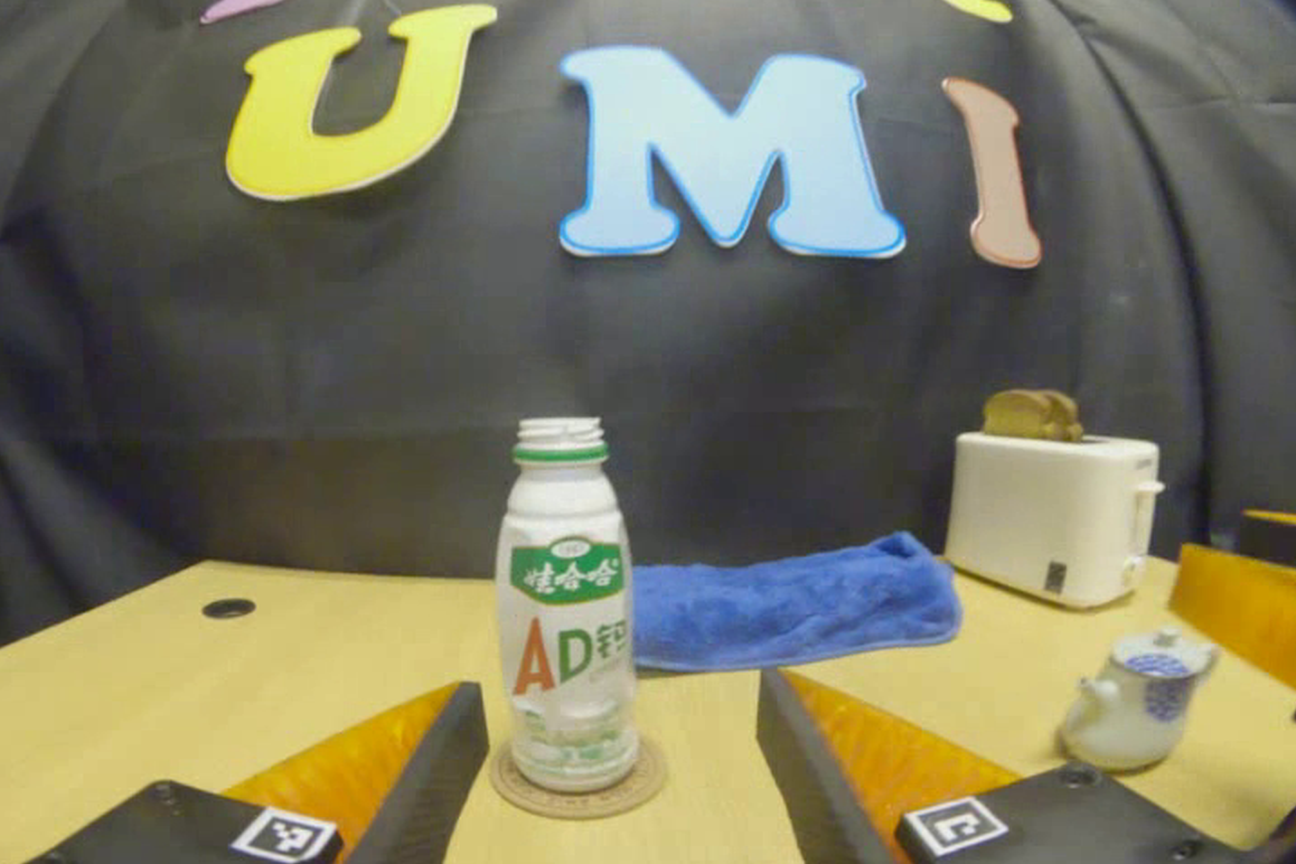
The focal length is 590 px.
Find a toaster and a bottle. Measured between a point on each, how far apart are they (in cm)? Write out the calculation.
Toaster: pixel (1049, 496), depth ≈ 43.9 cm
Bottle: pixel (568, 646), depth ≈ 23.8 cm
Difference in the image plane ≈ 43.4 cm
Depth difference = 43.9 - 23.8 = 20.1 cm
Distance = √(difference in the image plane² + depth difference²) = √(43.4² + 20.1²) = 47.8 cm
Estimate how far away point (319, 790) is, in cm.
8.0
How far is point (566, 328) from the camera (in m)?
0.58
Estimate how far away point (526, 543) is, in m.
0.24
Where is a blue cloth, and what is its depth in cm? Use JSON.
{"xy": [825, 604], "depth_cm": 45.0}
